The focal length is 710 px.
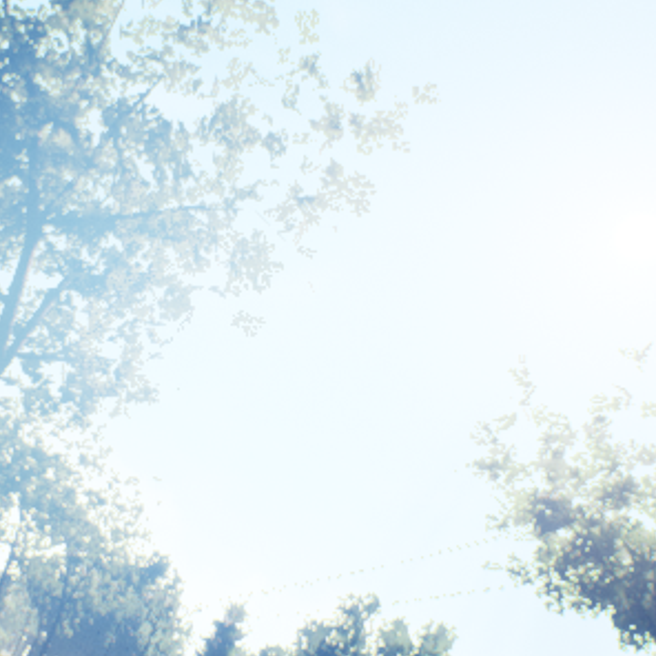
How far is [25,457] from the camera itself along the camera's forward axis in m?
57.8

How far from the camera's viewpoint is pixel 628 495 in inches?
1039

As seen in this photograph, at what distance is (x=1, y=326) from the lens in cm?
1954

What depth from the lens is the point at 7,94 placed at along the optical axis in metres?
19.7

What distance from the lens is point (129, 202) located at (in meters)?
21.4
